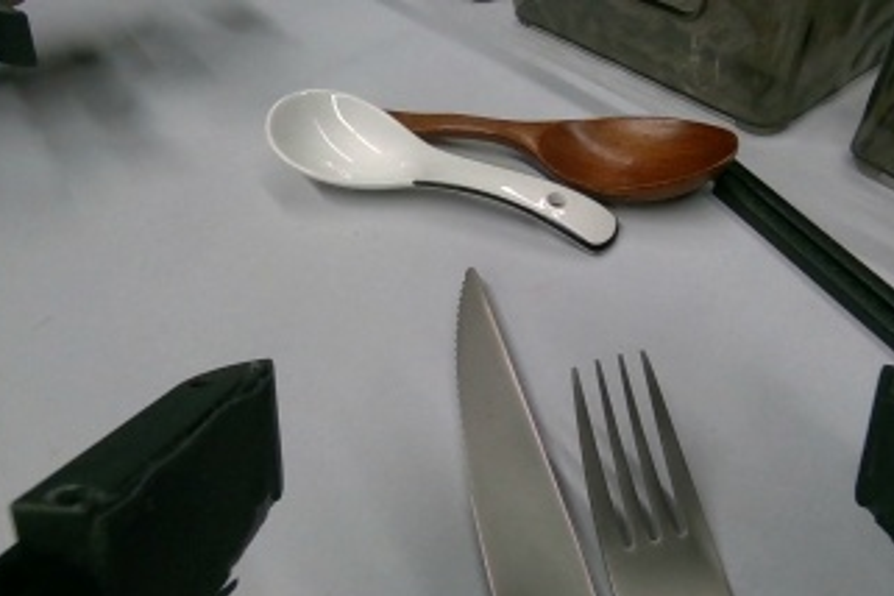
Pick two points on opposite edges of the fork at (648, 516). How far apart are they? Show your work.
True span ≈ 2.3 cm
Opposite edges: (600, 533), (698, 500)
Span in pixels = √((698 − 600)² + (533 − 500)²) = 103 px
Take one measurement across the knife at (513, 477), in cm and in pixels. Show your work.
True span ≈ 1.9 cm
Opposite edges: (472, 492), (548, 466)
Span in pixels = √((548 − 472)² + (492 − 466)²) = 80 px
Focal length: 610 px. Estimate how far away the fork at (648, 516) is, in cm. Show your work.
Distance from the camera = focal length × true span / span in pixels = 610 × 2.3 / 103 = 13.6 cm
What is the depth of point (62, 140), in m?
0.278
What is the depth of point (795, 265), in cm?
17.5
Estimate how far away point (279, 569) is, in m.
0.138
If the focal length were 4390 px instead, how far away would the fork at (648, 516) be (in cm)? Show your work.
Distance from the camera = focal length × true span / span in pixels = 4390 × 2.3 / 103 = 98.0 cm
